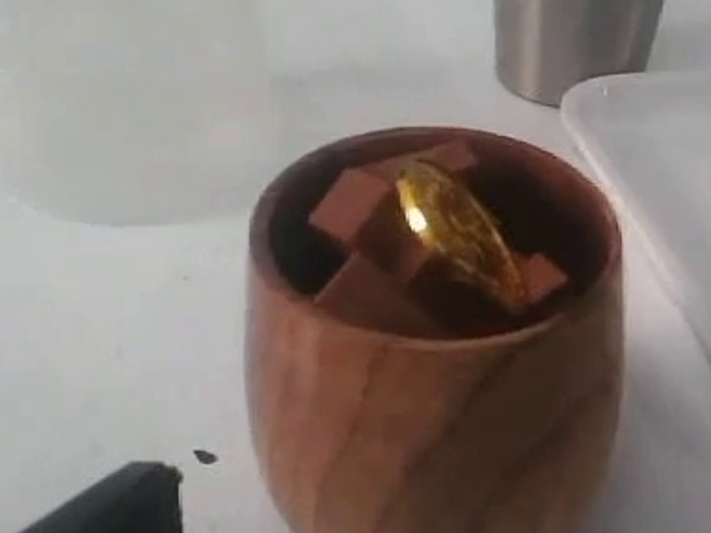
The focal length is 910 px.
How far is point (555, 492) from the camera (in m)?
0.164
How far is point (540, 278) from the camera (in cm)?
17.3
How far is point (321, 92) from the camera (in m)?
0.360
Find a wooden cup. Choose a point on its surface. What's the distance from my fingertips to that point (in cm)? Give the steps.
Where the fingertips would meet: pixel (506, 515), depth ~ 12.0 cm
Wooden cup: pixel (436, 464), depth ~ 15.0 cm
Ahead = object depth - fingertip depth = 15.0 - 12.0 = 3.0 cm
Right of the fingertips ~ -1.1 cm
Down from the fingertips ~ 0.0 cm
Distance = sqrt(ahead**2 + right**2 + down**2) = sqrt(3.0**2 + (-1.1)**2 + 0.0**2) = 3.2 cm
